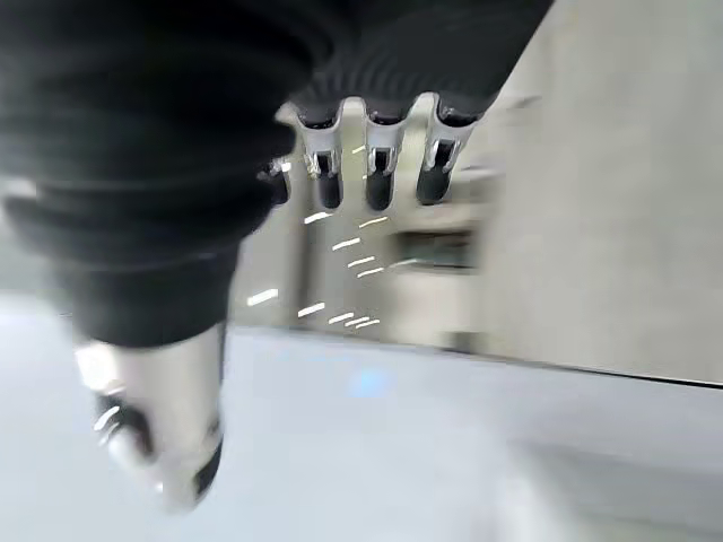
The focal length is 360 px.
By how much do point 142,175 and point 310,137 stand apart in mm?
129

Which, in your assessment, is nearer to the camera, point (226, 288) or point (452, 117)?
point (226, 288)

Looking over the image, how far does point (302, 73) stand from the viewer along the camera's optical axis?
0.07 meters

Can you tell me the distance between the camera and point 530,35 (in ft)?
0.24

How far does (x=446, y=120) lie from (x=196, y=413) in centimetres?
13.0

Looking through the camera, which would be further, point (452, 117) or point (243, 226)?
point (452, 117)

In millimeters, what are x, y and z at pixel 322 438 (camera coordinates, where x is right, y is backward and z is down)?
(-43, -707, 302)

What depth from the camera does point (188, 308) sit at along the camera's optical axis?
0.07m

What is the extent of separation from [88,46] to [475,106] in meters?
0.09

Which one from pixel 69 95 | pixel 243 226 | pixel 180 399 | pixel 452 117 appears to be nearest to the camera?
pixel 69 95

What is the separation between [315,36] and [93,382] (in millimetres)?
87

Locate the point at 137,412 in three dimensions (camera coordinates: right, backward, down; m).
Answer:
(-0.052, -0.090, 0.032)

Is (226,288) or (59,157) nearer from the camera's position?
(59,157)

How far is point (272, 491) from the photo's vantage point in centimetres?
68.5

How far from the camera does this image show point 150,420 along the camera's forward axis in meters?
0.09

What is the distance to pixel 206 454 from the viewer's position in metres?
0.11

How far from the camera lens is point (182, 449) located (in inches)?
4.09

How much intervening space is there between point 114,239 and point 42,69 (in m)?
0.02

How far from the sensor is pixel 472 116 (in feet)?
0.38

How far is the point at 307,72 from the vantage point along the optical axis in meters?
0.07

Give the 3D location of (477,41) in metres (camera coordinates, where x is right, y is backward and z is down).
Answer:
(0.027, -0.072, -0.050)

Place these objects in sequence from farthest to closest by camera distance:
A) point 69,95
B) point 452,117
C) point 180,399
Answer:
point 452,117, point 180,399, point 69,95
